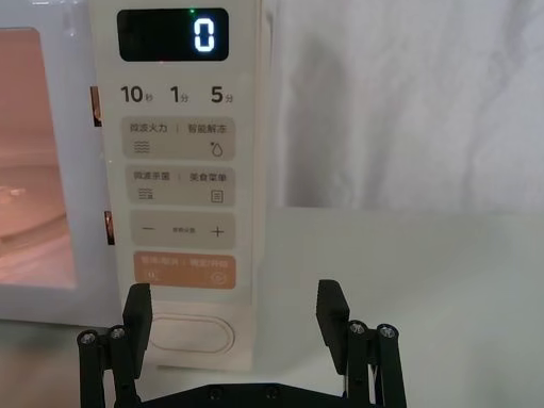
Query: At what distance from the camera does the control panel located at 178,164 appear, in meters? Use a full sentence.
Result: The z-distance from the camera to the control panel located at 178,164 is 0.219 meters.
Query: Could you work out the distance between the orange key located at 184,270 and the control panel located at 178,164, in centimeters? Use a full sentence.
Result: The 3D distance between the orange key located at 184,270 and the control panel located at 178,164 comes to 6.5 centimeters.
